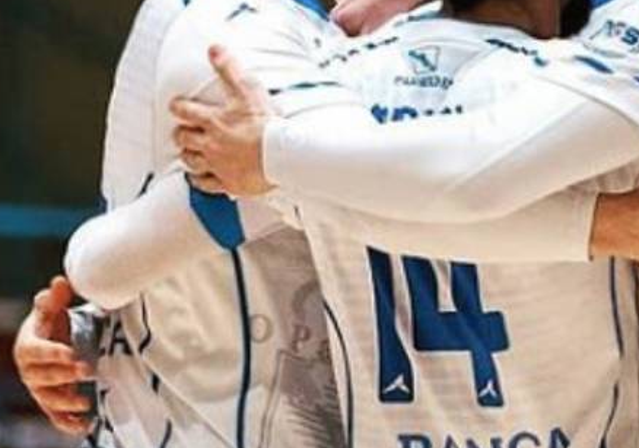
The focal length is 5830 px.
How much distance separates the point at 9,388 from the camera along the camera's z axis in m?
24.3

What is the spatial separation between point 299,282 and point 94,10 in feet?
53.3

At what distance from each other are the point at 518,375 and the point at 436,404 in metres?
0.11

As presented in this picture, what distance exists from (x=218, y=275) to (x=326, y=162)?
701 mm

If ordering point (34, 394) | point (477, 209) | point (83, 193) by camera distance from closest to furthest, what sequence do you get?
point (477, 209) < point (34, 394) < point (83, 193)

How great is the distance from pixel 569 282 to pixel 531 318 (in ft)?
0.21

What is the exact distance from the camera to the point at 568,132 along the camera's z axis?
6178 mm

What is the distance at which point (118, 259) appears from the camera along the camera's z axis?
6.84 meters

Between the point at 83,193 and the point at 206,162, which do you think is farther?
the point at 83,193

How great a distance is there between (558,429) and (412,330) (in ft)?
0.67

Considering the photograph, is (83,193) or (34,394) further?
(83,193)

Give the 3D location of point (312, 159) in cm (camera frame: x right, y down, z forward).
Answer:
(-1, -7, 634)

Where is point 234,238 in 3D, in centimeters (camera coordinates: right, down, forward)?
(-10, 2, 679)

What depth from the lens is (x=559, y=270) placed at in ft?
21.2

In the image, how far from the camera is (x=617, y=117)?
6.21m

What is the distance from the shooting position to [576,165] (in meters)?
6.19

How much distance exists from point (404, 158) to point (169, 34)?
0.81 meters

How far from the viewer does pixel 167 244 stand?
22.2 ft

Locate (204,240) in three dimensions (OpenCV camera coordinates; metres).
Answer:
(-0.13, 0.02, 6.78)

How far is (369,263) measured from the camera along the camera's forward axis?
21.6 ft

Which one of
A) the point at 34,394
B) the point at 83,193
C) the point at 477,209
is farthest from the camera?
the point at 83,193

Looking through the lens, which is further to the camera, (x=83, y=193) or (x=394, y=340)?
(x=83, y=193)

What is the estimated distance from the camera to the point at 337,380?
681cm
